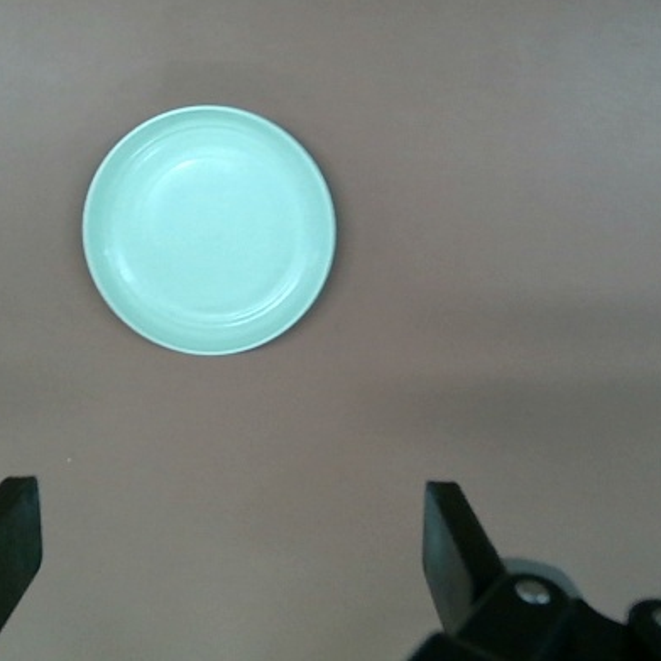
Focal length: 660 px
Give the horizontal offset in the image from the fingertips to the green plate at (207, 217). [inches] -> Left: 1.8 in.
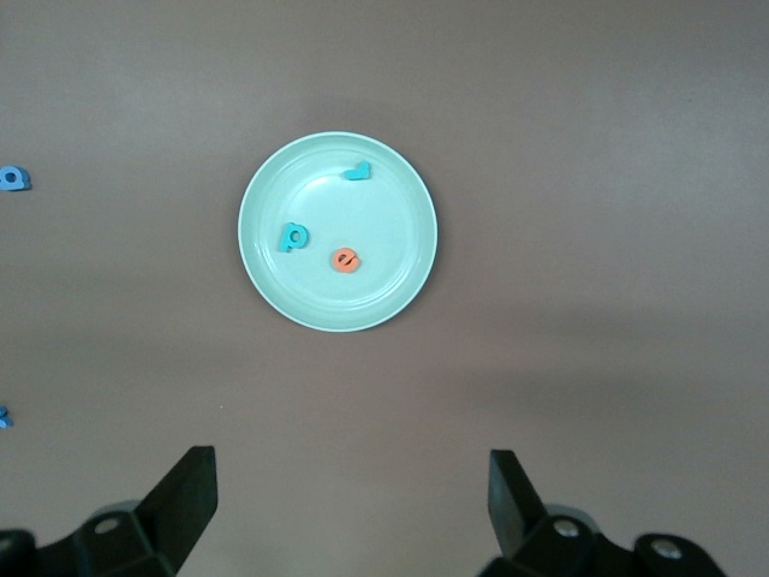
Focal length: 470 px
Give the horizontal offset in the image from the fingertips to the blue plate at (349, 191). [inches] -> Left: 1.0 in.
